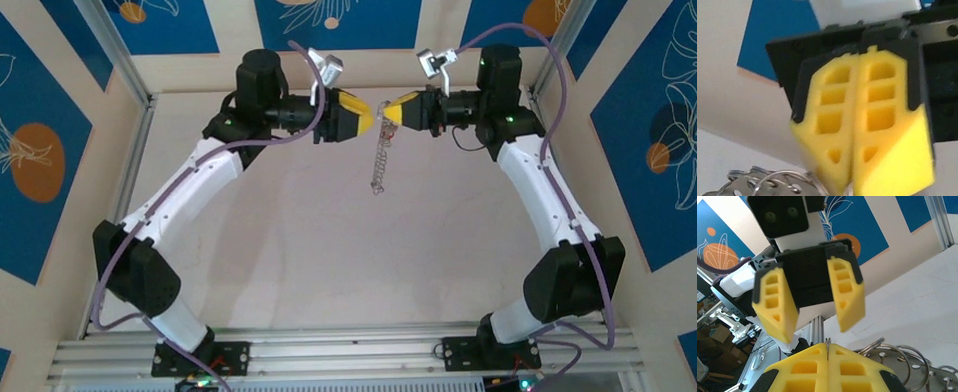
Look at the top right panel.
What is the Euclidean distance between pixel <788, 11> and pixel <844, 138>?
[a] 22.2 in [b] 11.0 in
a
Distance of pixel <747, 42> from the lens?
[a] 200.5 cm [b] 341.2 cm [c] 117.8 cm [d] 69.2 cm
d
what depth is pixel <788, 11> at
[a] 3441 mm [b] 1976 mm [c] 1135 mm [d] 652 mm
d
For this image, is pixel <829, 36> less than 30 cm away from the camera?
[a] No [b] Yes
b
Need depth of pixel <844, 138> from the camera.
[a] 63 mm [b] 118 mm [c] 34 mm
b
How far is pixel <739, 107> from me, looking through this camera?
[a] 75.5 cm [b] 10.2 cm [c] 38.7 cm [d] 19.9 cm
a
